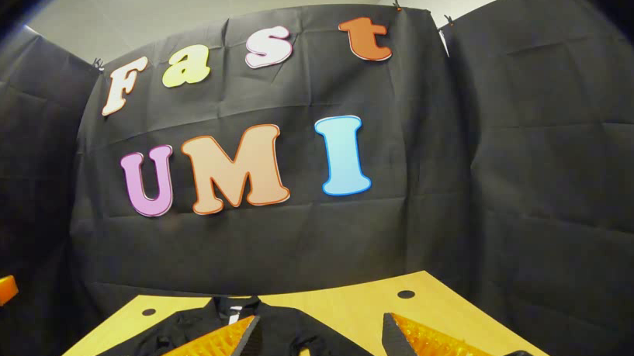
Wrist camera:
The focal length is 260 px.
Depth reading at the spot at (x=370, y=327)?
Approx. 49.5 centimetres.
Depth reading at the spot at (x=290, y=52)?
Approx. 88.3 centimetres.
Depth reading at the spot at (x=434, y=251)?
Approx. 82.8 centimetres.
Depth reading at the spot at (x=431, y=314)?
Approx. 50.3 centimetres.
